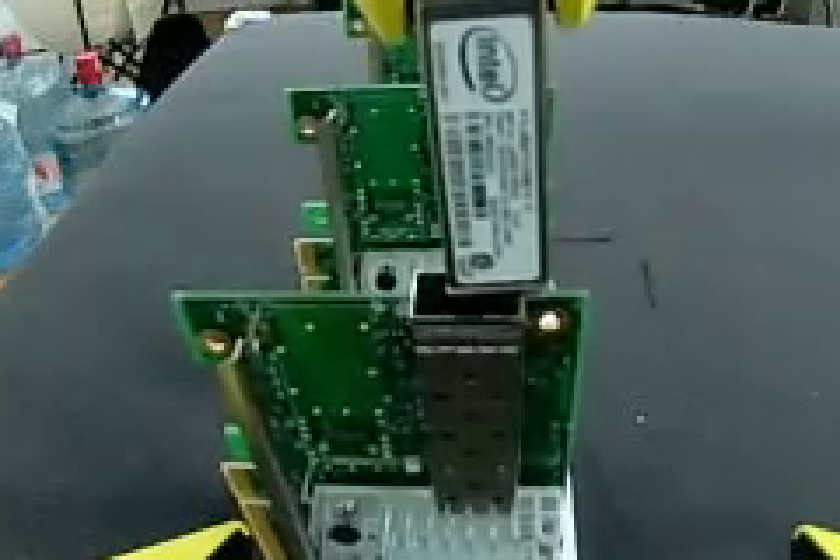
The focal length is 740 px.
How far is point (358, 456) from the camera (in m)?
0.130
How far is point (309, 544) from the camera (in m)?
0.139
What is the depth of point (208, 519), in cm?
23.9
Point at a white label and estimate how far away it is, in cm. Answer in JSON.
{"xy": [477, 57], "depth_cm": 8.8}
